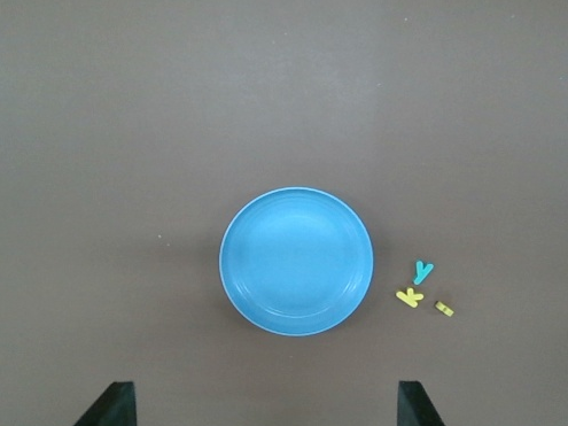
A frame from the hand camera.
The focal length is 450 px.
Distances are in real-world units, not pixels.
Q: Straight-line distance, the point at [104, 54] to the point at [193, 227]? Roughly is fine.
A: about 241mm
Q: does the camera sit more than 300mm from the point at [545, 185]
A: yes
Q: How far from the camera would you say the point at [394, 201] is? Roughly is fine.
A: about 585mm
Q: What distance is the point at [193, 227] from the camera at? Roughly is fine.
A: about 590mm
Q: how far away is the point at [104, 54] from the camera in this shot
Roughly is fine.
A: about 559mm
